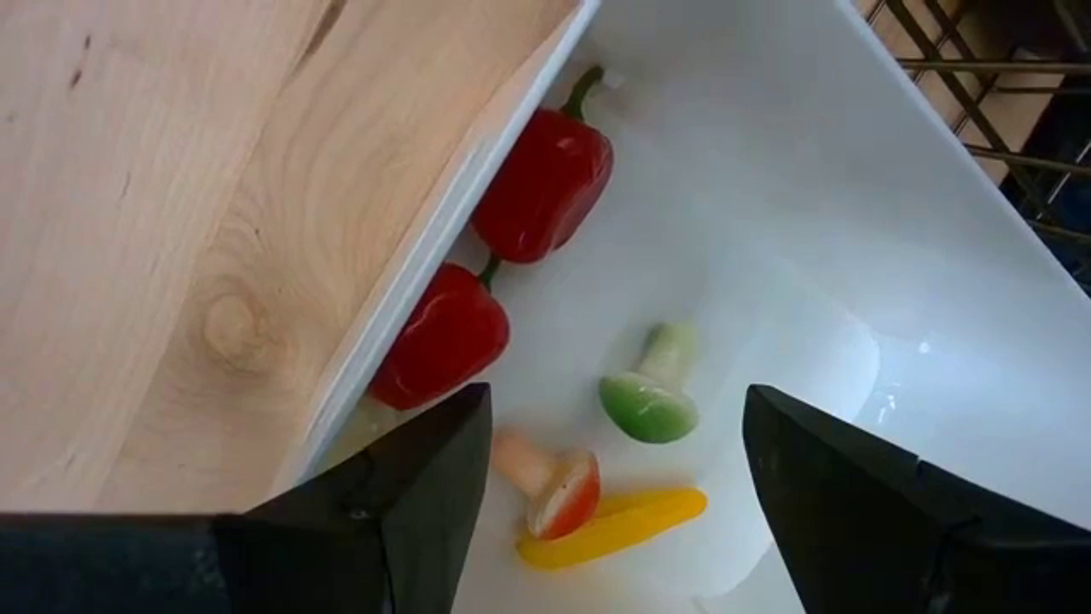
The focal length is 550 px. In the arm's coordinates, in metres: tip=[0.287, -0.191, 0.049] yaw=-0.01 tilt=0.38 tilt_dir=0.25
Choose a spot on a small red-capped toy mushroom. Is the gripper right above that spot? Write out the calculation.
Small red-capped toy mushroom: pixel (558, 483)
Going straight down, the gripper lands at: (517, 335)
Offset right in the image ≈ 0.009 m
Offset up in the image ≈ -0.046 m
Image right, in the arm's axes = (cos(yaw), sin(yaw)) = (cos(-0.01), sin(-0.01)) = (1.000, -0.010)
Image up, in the arm's axes = (-sin(yaw), cos(yaw)) = (0.010, 1.000)
Move = offset right × image right + offset up × image up = 0.009 × (1.000, -0.010) + (-0.046) × (0.010, 1.000) = (0.009, -0.046) m
Target = tip + move = (0.287, -0.191) + (0.009, -0.046) = (0.296, -0.237) m
Length of the move = √(0.009² + (-0.046)²) = 0.047 m
Lined up (within 0.02 m)? 0.047 ≥ 0.02, so no
